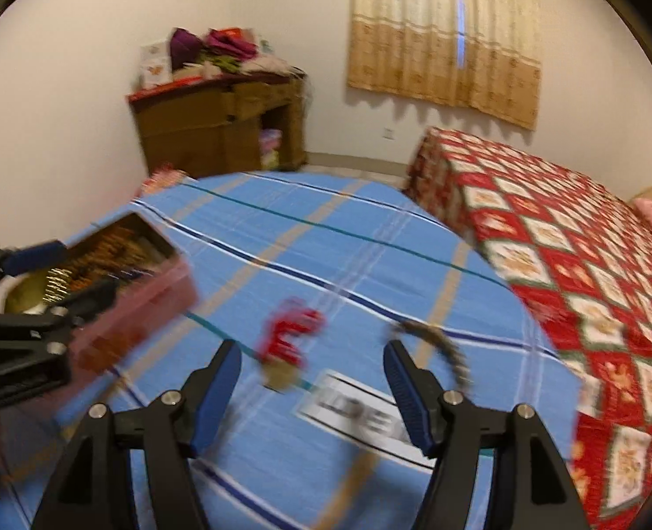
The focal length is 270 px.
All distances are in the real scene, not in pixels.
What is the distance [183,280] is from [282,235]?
11.9 cm

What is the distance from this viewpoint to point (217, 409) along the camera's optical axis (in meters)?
0.077

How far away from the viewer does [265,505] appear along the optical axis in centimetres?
9.4

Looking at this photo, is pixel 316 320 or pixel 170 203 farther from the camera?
pixel 170 203

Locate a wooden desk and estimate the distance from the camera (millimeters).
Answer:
[219, 124], 976 millimeters

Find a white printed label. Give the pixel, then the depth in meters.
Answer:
(356, 407), 0.142 meters

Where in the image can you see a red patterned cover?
(580, 256)

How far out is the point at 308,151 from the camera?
2154 millimetres

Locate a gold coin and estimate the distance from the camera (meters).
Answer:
(281, 375), 0.157 meters

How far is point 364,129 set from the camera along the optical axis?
193.7 cm

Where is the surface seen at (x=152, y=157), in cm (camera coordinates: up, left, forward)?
(58.1, 90.3, 112.8)

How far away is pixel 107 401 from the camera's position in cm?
12.3

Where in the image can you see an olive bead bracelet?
[443, 348]

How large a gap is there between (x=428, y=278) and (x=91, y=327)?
26.3 cm

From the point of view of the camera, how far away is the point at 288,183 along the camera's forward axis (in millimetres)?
371

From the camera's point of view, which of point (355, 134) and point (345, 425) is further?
point (355, 134)

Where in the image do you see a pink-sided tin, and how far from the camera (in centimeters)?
(141,318), 15.7 centimeters

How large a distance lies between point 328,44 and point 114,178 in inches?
67.42

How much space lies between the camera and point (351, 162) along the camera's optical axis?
6.969 feet

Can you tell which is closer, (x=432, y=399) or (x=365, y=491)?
(x=432, y=399)

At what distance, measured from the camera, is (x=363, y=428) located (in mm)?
132

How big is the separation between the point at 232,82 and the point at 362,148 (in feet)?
4.431

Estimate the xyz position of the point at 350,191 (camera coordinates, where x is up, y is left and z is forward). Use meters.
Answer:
(0.097, -0.033, 0.348)
